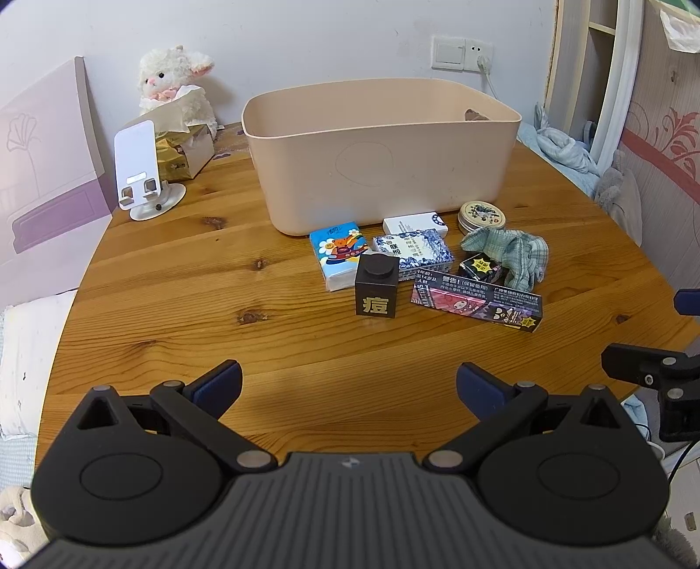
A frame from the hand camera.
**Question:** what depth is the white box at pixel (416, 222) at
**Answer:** 32.8 cm

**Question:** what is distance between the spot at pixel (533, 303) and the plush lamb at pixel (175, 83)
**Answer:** 64.9 cm

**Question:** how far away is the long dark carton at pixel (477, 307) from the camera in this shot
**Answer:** 25.0 cm

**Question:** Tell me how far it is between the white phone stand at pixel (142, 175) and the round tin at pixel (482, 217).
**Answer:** 42.5 cm

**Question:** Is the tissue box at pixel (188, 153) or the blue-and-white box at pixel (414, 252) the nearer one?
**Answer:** the blue-and-white box

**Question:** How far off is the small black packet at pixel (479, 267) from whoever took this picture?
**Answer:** 27.0 cm

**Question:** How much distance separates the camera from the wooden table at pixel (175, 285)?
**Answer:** 30.4 cm

